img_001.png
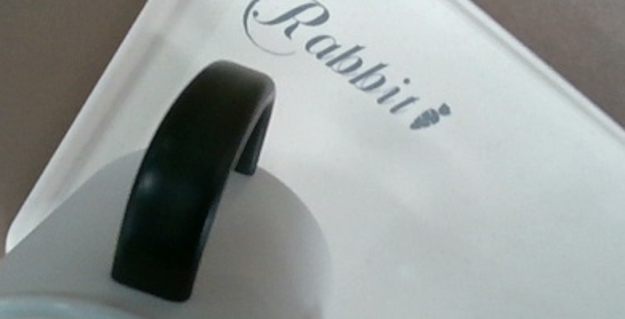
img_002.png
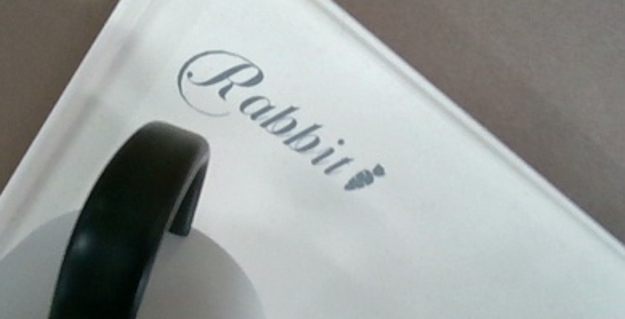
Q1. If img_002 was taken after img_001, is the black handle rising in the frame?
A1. No.

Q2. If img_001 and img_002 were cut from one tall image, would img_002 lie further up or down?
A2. Up.

